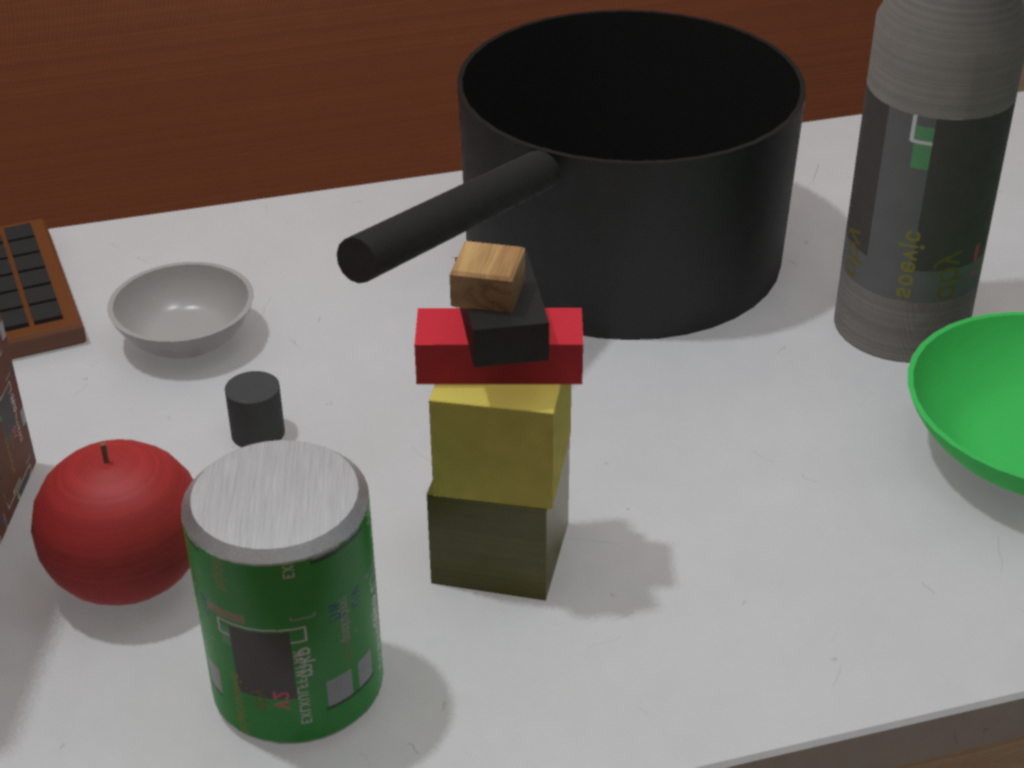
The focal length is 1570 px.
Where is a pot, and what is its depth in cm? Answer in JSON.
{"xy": [619, 214], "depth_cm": 84.3}
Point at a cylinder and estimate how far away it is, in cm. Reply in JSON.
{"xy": [254, 408], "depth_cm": 80.0}
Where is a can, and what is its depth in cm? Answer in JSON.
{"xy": [285, 589], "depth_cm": 60.1}
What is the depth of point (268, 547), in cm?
59.3
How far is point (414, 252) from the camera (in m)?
0.732
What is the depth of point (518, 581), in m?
0.722
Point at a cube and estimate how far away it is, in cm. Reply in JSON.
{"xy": [499, 441], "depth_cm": 67.5}
